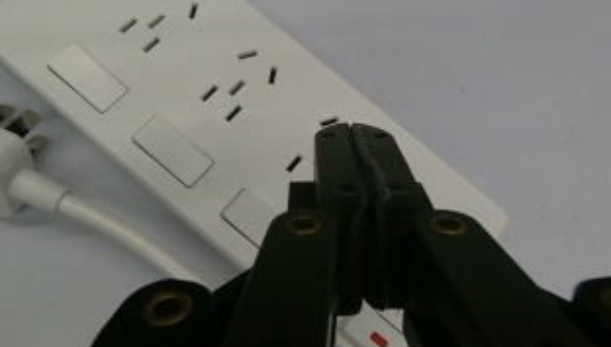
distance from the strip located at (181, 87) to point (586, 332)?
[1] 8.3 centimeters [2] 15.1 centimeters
2
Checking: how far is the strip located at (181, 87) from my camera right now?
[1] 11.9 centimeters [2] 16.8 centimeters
2
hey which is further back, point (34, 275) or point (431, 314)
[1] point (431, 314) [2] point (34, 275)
2
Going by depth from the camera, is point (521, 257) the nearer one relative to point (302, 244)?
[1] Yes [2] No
2
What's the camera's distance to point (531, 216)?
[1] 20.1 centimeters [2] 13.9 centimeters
1
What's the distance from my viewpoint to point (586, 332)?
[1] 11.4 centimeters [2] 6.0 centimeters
2
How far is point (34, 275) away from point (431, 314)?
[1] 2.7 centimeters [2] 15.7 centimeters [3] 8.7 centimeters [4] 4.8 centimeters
2
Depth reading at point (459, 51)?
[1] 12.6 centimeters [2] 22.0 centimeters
2
